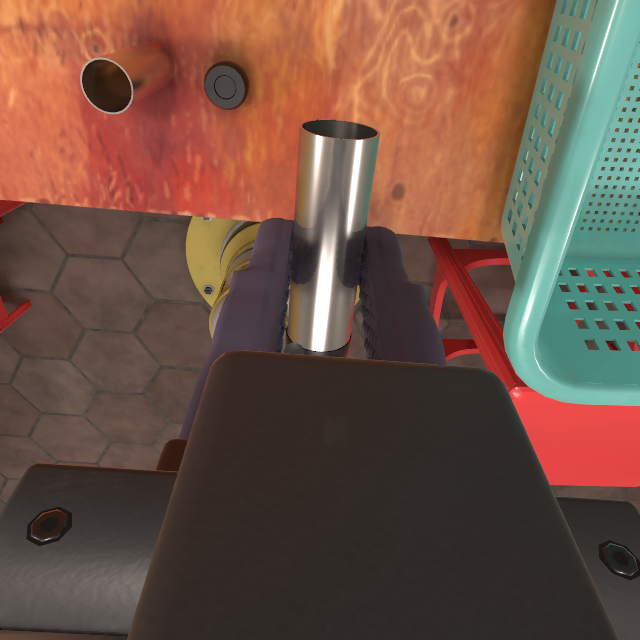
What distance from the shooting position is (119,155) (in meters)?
0.299

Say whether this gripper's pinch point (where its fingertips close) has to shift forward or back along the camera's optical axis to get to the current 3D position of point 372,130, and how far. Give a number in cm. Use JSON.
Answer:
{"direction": "back", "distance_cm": 2.6}

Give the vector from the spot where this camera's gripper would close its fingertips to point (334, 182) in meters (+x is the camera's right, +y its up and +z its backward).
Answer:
(0.002, 0.012, 0.033)

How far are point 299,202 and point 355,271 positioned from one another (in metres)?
0.028

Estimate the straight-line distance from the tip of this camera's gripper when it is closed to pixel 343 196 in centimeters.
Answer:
3.2

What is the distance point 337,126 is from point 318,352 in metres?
0.072

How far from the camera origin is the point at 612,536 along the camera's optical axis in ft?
0.201

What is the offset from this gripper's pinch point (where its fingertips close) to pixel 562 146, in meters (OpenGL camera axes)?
(0.088, 0.039, -0.016)

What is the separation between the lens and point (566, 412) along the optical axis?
0.722 metres

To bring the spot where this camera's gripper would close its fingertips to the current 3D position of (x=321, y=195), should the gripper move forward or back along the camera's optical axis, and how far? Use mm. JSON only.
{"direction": "back", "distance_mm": 31}

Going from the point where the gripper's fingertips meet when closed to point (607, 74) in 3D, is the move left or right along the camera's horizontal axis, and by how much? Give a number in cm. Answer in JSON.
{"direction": "right", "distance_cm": 9.4}

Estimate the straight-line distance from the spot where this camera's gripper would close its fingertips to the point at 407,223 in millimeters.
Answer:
168

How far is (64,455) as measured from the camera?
154.8 centimetres

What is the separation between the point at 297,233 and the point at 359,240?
0.062 ft

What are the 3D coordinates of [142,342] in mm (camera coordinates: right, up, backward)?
(-469, -59, -1289)

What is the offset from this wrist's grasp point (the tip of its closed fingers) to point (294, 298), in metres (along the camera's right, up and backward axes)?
(-0.011, -0.019, 0.006)

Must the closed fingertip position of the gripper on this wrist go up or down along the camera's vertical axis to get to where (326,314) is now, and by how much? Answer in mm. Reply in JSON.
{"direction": "down", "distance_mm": 24}

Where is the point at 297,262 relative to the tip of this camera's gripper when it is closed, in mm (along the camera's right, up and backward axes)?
(-9, -8, 14)

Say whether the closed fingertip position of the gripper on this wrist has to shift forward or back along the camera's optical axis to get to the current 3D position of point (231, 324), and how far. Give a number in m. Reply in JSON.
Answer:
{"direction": "back", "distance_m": 0.058}

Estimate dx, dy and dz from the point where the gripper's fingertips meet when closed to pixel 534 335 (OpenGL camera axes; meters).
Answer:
(0.097, -0.033, -0.059)
